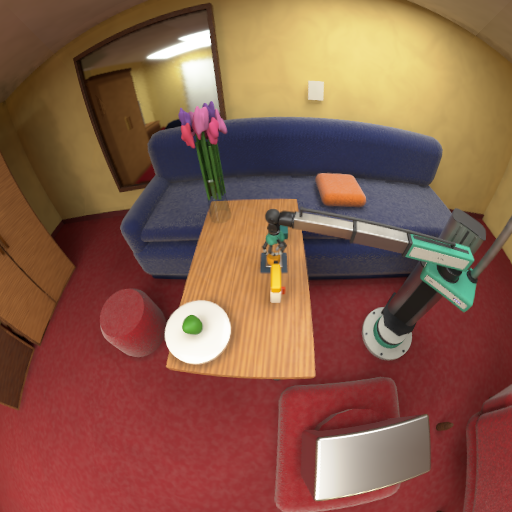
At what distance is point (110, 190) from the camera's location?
2625 mm

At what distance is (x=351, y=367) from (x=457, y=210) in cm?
130.2

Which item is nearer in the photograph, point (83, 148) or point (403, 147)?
point (403, 147)

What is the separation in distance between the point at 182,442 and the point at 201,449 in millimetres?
148

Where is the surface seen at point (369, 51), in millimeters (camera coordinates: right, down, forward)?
(1077, -1940, 1247)

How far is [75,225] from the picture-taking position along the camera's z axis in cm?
298.6

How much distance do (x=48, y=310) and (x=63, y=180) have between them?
204.8cm

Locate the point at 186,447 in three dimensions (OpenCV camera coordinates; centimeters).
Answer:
(-48.9, 134.9, 108.7)

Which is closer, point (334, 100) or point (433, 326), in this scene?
point (433, 326)

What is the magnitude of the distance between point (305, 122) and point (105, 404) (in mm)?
2933

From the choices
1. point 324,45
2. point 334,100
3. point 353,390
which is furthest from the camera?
point 334,100

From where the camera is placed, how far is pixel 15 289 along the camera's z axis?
50.71 inches

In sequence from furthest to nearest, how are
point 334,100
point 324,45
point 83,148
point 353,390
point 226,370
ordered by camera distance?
1. point 83,148
2. point 334,100
3. point 324,45
4. point 353,390
5. point 226,370

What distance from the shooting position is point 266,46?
4.473 ft

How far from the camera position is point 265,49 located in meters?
1.388

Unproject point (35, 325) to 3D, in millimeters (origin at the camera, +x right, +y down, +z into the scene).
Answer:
(-2482, 782, 1504)

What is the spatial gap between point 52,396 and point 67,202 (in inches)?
119.88

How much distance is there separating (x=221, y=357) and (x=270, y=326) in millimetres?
264

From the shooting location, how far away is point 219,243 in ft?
4.449

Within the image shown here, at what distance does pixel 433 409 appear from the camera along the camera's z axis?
1.035 metres

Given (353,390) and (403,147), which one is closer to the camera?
(353,390)

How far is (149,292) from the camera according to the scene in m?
2.001

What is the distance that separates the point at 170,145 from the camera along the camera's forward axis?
68.46 inches
